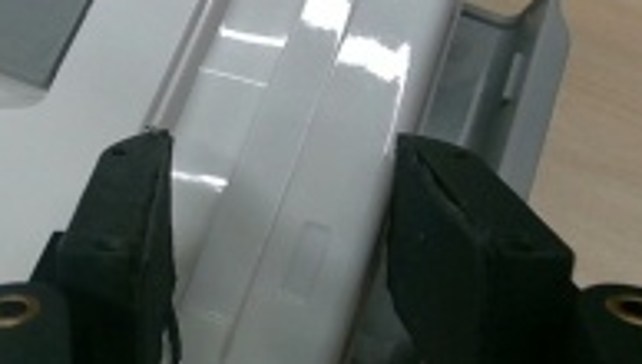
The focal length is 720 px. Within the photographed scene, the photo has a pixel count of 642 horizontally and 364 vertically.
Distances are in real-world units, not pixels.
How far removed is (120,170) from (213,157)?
0.118 feet

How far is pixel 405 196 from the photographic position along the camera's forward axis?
9.6 cm

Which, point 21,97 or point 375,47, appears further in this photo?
point 21,97

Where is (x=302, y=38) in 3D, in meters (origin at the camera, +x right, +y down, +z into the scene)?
(-0.003, -0.024, 0.122)

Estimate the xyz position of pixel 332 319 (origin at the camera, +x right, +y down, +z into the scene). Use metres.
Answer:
(0.001, 0.018, 0.097)

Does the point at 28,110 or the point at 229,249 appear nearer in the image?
the point at 229,249

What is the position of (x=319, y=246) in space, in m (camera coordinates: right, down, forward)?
(-0.001, 0.009, 0.100)

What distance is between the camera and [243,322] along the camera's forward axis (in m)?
0.097

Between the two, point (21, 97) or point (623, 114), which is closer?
point (21, 97)

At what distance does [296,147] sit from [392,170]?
0.015m

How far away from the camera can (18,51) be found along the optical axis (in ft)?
0.477

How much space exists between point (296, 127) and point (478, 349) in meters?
0.047

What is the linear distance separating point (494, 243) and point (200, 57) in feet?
0.266

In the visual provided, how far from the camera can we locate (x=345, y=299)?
98mm

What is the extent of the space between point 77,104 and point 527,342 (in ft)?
0.324

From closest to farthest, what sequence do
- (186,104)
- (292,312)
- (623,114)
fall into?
(292,312), (186,104), (623,114)

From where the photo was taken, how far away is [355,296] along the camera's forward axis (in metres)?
0.099

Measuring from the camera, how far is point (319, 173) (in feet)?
0.347

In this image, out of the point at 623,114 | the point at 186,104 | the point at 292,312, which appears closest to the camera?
the point at 292,312

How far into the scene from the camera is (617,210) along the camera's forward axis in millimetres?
244

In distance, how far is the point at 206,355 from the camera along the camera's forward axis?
96 millimetres

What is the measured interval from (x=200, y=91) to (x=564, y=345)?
0.083 meters

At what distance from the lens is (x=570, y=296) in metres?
0.075
